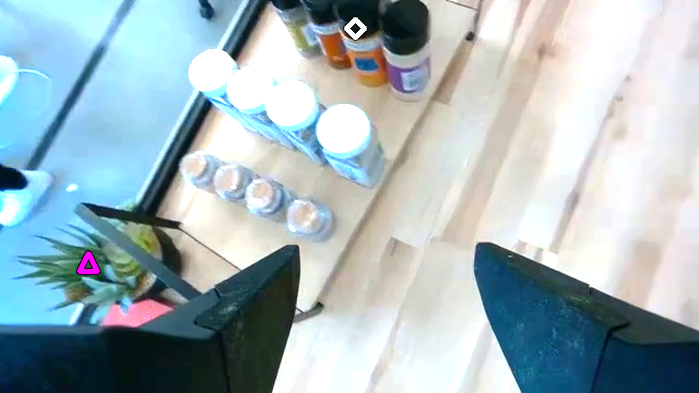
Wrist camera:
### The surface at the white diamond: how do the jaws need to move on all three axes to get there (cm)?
0.8 cm left, 9.3 cm up and 26.4 cm forward

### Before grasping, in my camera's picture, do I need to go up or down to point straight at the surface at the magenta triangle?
down

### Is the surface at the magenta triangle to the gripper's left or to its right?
left

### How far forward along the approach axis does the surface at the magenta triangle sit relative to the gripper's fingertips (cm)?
25.0 cm

